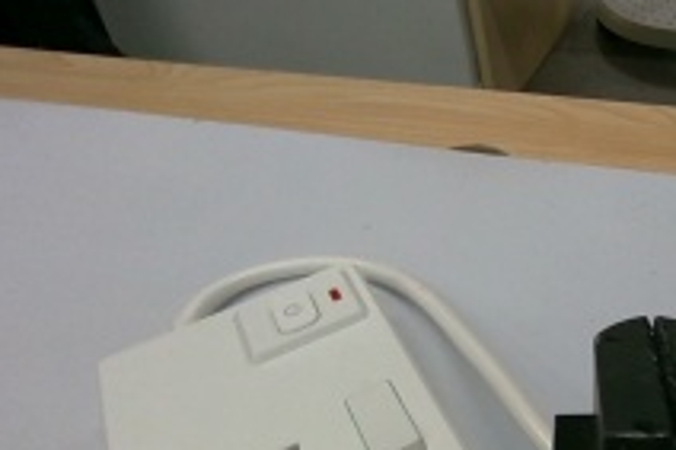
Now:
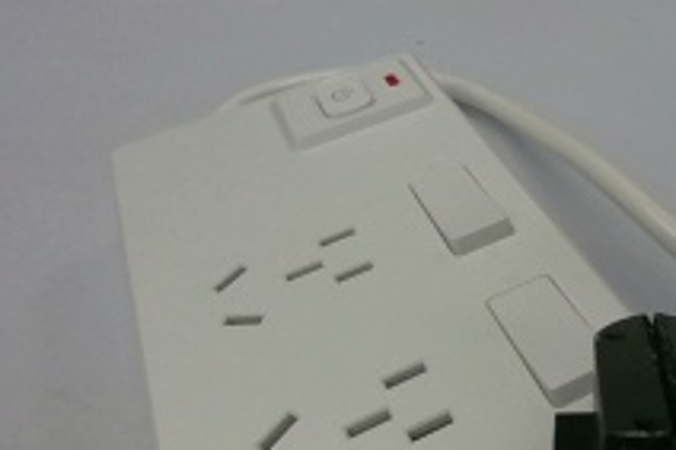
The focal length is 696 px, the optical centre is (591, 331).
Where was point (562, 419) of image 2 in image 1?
on the gripper
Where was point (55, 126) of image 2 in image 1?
[46, 310]
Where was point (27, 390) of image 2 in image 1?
out of view
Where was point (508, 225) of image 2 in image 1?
[421, 442]
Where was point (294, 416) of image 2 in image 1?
out of view
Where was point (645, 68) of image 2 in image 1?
[556, 255]
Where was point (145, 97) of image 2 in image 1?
[125, 280]
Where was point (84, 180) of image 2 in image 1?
[71, 367]
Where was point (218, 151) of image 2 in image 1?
[189, 364]
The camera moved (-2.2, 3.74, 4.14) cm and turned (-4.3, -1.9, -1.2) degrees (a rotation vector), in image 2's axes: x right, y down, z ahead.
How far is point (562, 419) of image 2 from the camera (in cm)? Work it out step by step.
Match in image 1: it moves with the camera, so can't triangulate
Depth ≈ 9.4 cm
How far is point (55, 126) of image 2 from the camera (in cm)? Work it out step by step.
Match in image 1: (46, 310)
Lens distortion: too large to triangulate
Depth ≈ 23.5 cm
